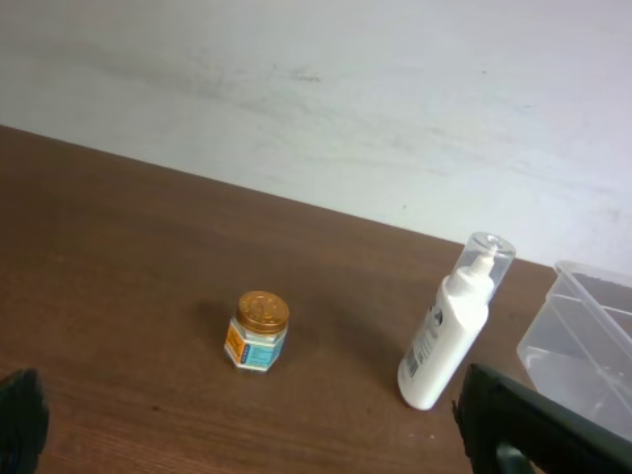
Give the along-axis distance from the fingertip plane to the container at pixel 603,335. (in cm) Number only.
17.3
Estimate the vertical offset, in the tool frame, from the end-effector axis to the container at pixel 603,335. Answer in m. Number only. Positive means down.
+0.124
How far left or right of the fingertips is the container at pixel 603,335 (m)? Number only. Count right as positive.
+0.249
